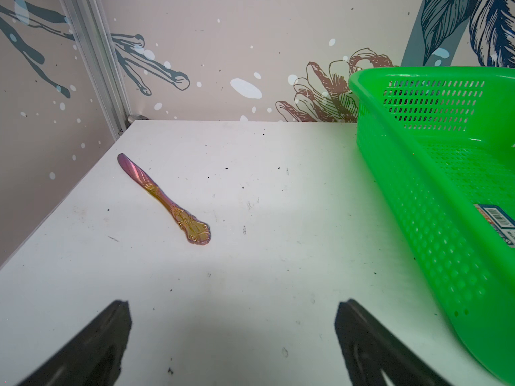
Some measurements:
The small sticker at (497, 218) - right of the hand or not? Format: JSON
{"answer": true}
what depth is the small sticker at (497, 218) at
Give it in m. Format: JSON
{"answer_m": 0.24}
